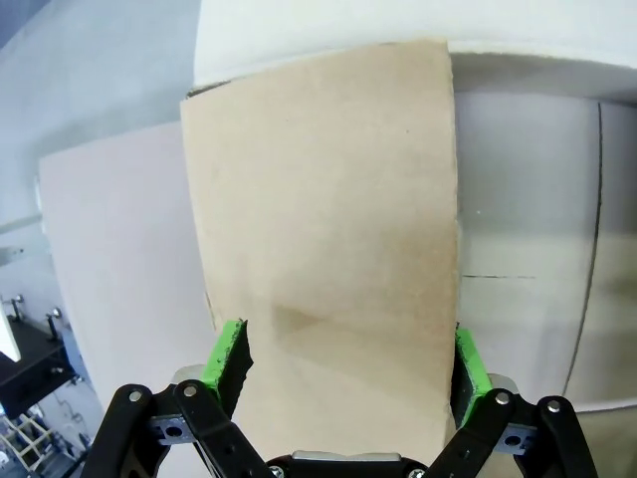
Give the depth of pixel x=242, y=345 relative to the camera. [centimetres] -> About 13.2 centimetres
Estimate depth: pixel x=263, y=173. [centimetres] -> About 13.1 centimetres
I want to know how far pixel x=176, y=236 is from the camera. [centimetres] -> About 30.7 centimetres
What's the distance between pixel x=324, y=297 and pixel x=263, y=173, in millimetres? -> About 51 millimetres
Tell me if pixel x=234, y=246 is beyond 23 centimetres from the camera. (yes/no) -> No
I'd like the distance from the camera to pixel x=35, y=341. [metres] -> About 1.739 metres
